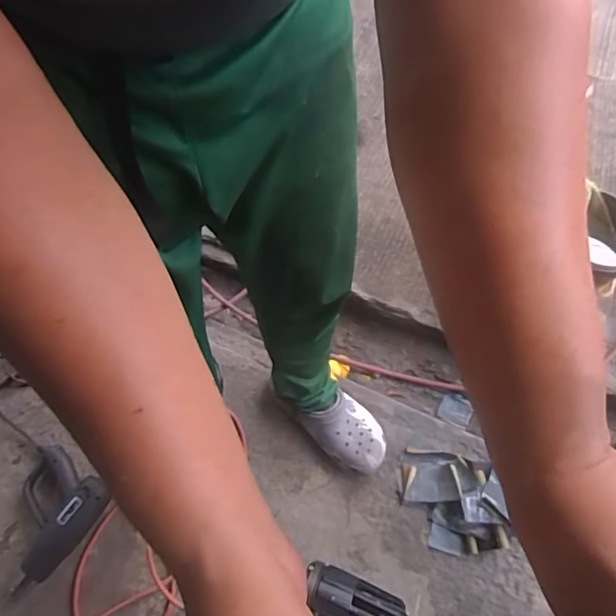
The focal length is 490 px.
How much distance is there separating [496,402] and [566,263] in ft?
0.21

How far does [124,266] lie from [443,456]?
965 millimetres

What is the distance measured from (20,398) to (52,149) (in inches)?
41.88

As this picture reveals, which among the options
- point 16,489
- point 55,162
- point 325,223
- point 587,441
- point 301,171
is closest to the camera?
point 587,441

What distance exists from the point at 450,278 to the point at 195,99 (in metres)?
0.31

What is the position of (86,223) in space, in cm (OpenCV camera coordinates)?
(-9.9, -3.8, 21.6)

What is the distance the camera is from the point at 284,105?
1.507 ft

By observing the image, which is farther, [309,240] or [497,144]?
[309,240]

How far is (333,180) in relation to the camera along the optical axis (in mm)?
555

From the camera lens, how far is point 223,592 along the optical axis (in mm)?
194

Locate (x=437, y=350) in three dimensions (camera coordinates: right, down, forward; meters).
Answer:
(0.318, 0.103, 1.237)

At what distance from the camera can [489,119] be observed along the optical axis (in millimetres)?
212

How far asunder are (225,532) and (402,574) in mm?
876

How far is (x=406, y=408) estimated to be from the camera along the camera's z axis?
44.02 inches

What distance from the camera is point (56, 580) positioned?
0.93 m

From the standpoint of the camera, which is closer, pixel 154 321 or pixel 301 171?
pixel 154 321

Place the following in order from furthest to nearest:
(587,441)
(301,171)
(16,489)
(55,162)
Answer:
(16,489)
(301,171)
(55,162)
(587,441)

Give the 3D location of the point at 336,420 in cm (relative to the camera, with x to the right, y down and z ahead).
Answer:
(5.7, 22.8, 101.9)

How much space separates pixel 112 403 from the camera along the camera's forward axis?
0.663 ft

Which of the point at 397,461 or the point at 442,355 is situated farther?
the point at 442,355

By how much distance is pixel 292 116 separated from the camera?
46.9 centimetres

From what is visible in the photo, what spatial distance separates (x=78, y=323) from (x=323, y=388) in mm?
809

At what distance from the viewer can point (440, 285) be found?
0.23m
